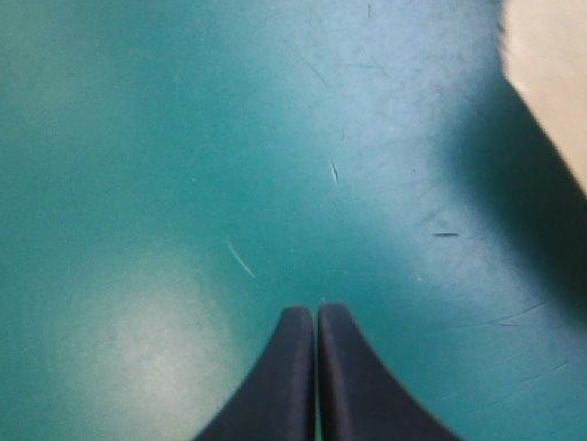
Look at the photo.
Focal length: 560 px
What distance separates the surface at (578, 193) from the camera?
22.6 cm

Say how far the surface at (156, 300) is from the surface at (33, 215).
6.9 cm

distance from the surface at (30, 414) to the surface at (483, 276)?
20.4 cm

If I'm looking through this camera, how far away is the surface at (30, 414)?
25.5 cm

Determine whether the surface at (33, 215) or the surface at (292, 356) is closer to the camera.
the surface at (292, 356)

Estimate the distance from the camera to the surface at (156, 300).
24.8 cm

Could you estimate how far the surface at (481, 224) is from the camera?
23.0 cm

